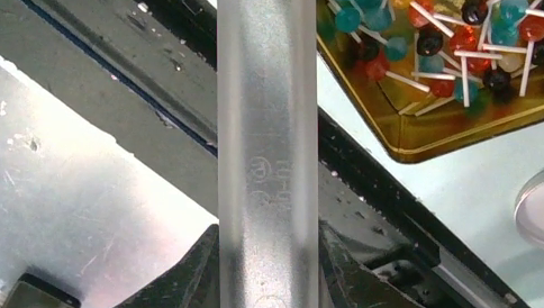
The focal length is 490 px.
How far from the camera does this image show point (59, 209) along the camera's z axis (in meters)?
0.475

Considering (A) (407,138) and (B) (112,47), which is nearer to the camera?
(A) (407,138)

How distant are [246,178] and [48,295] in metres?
0.553

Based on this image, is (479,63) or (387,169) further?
(387,169)

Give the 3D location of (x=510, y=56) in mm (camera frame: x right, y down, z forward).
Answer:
(132, -54, 269)

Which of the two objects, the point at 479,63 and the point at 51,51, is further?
the point at 51,51

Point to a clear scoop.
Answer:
(268, 129)

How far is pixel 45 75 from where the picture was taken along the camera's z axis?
365mm

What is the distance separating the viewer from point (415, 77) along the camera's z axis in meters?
0.293

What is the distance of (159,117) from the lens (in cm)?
36.7

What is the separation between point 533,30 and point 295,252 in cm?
21.5

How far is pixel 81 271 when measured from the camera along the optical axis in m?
0.544

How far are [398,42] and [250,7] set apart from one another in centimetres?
18.5

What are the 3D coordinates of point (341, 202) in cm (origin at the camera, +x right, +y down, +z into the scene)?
(5.6, 4.0, 39.0)

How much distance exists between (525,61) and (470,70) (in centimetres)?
2.8

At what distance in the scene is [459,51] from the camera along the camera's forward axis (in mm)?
266

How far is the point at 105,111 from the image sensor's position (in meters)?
0.376

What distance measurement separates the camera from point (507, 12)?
256 mm
